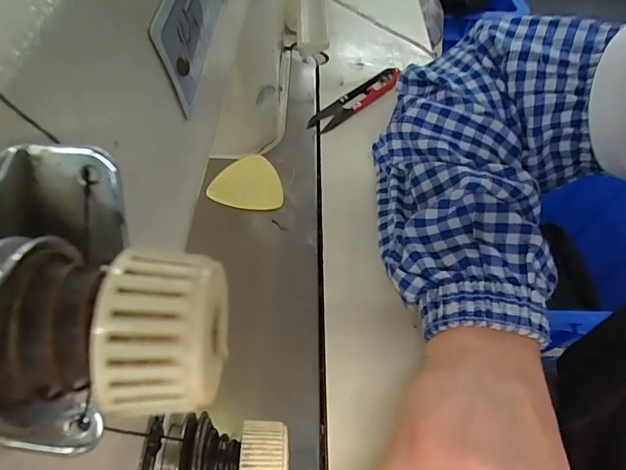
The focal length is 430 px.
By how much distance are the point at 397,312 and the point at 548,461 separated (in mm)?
118

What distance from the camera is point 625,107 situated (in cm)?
24.2

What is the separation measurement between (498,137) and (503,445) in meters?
0.180

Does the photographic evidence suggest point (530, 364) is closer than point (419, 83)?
Yes

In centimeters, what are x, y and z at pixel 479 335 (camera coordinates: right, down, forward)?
(8.0, 4.8, 20.8)

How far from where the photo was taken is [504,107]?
28.1 cm

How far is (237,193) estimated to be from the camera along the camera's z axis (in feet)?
1.037

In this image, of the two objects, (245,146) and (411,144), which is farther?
(245,146)

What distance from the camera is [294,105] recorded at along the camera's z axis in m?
0.377

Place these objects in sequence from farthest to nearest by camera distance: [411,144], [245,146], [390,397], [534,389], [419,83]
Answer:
1. [245,146]
2. [419,83]
3. [411,144]
4. [390,397]
5. [534,389]

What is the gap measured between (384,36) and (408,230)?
0.928 ft

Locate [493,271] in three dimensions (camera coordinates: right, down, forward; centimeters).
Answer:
(9.4, 1.9, 22.5)

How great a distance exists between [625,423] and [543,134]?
173mm

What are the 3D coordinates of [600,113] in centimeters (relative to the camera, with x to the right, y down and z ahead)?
(16.5, -7.0, 24.9)

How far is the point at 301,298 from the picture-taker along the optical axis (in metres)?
0.284

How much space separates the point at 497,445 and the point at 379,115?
0.284 m

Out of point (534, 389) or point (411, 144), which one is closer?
point (534, 389)

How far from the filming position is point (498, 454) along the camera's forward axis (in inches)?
6.52

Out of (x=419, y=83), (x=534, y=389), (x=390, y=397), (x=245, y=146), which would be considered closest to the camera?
(x=534, y=389)

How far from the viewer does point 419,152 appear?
0.274 m

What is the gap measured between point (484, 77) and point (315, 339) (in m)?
0.200

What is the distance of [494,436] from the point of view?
17.1 centimetres

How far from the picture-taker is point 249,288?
28.6cm
